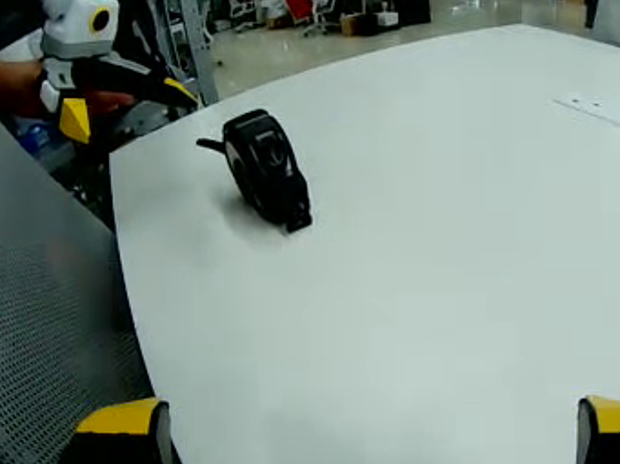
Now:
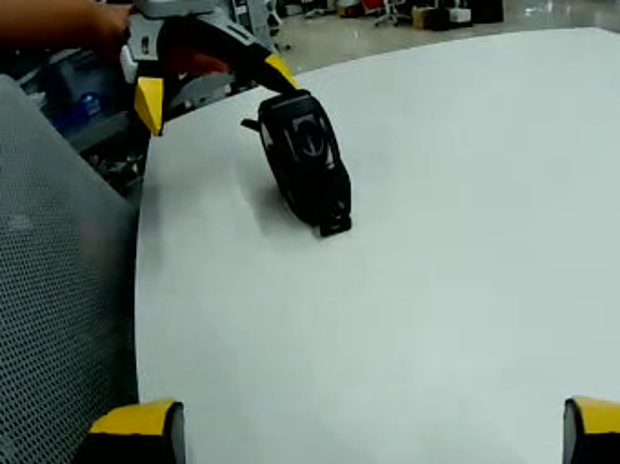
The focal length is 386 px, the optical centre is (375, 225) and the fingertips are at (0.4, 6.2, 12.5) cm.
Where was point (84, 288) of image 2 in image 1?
[78, 302]
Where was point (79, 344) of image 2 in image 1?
[80, 354]
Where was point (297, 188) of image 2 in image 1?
[262, 194]
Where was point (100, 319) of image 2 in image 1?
[97, 330]
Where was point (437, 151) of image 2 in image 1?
[379, 154]
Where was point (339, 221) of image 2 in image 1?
[301, 218]
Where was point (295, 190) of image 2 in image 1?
[261, 196]
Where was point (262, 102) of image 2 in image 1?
[226, 123]
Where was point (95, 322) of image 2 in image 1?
[92, 334]
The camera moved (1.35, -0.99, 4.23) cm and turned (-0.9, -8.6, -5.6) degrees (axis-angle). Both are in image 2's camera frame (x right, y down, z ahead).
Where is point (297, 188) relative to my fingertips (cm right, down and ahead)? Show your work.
Same point in image 1: (262, 194)
Lens distortion: too large to triangulate
Depth ≈ 26.2 cm
Right of the camera = (x − centre x) × depth ÷ focal length = (297 − 375) × 26.2 ÷ 386 = -5.3 cm
Down from the camera = (y − centre y) × depth ÷ focal length = (188 − 225) × 26.2 ÷ 386 = -2.5 cm
From the fingertips = (right, down, depth) − fingertips = (-5.3, -2.5, 26.2) − (0.4, 6.2, 12.5) = (-5.7, -8.7, 13.7) cm
Between the fingers? no
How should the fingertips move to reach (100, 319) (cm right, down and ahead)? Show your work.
Same point in image 1: (97, 330)
Lens distortion: too large to triangulate
Depth ≈ 21.1 cm
Right of the camera ≈ -19.0 cm
Down from the camera ≈ 6.5 cm
From the fingertips = (right, down, depth) − fingertips = (-19.0, 6.5, 21.1) − (0.4, 6.2, 12.5) = (-19.4, 0.3, 8.6) cm
Between the fingers? no
